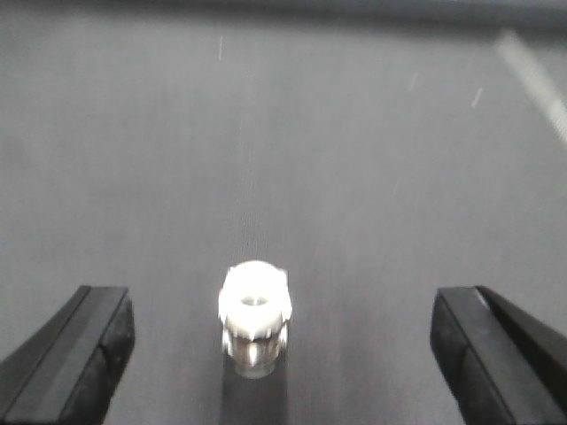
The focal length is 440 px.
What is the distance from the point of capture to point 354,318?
392mm

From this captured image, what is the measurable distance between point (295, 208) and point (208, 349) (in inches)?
6.84

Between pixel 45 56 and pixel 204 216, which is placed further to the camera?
pixel 45 56

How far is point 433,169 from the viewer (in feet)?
1.728

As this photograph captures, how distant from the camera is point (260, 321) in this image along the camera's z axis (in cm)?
28.3

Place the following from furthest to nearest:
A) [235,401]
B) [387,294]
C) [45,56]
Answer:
[45,56], [387,294], [235,401]

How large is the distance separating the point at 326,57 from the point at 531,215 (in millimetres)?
365

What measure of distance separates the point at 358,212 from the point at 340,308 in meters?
0.118

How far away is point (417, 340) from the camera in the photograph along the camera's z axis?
1.257ft

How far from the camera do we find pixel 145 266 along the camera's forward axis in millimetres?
415

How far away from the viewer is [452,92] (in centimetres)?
63.6

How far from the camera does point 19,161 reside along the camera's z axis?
49.3cm

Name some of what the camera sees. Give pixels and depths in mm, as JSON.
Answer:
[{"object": "conveyor", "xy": [265, 132], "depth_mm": 553}, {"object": "valve", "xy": [254, 320], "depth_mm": 283}]

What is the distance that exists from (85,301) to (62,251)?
35.6 centimetres

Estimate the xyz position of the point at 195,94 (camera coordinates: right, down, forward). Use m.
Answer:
(-0.119, -0.141, 0.596)

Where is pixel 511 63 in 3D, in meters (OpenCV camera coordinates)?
(0.359, -0.213, 0.697)

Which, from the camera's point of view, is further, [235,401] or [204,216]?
[204,216]

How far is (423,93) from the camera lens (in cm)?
63.1
